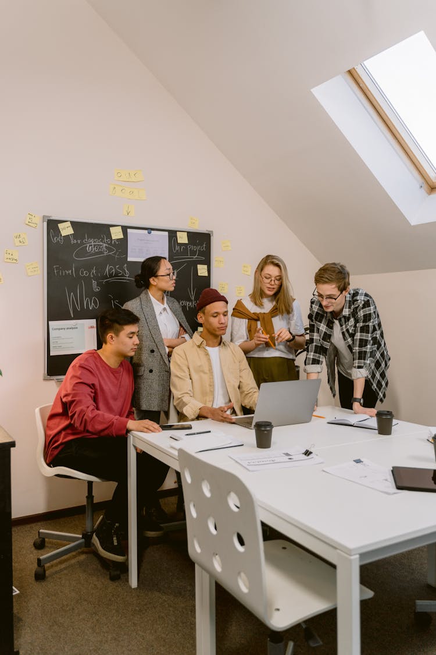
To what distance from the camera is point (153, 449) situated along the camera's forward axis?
2.05 meters

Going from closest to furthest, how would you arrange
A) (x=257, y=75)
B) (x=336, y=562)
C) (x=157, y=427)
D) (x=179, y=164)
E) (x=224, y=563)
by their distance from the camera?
(x=336, y=562), (x=224, y=563), (x=157, y=427), (x=257, y=75), (x=179, y=164)

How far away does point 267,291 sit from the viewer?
3057mm

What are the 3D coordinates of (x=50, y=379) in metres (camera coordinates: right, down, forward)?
(-0.99, 0.31, 3.06)

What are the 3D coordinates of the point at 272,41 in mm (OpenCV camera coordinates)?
(292, -1515, 2744)

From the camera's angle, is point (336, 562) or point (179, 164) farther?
point (179, 164)

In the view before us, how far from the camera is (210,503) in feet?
4.51

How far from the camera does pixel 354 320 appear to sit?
2678 millimetres

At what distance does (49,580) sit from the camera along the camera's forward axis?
93.1 inches

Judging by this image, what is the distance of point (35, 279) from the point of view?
3025mm

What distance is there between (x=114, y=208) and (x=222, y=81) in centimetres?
102

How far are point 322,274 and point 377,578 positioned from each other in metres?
1.44

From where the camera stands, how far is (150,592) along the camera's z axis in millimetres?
2260

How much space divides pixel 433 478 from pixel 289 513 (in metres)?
0.51

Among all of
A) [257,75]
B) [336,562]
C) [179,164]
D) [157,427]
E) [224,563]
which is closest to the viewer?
[336,562]

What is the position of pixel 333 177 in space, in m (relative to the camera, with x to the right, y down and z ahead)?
(0.74, -0.96, 3.34)

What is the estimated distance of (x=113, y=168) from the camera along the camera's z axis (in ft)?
10.7

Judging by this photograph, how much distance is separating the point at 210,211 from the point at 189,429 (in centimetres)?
190

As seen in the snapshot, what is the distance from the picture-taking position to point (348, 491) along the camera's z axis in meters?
1.45

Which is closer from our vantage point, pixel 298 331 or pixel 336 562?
pixel 336 562

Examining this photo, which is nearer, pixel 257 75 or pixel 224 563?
pixel 224 563

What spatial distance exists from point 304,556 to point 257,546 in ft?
1.46

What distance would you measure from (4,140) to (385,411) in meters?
2.48
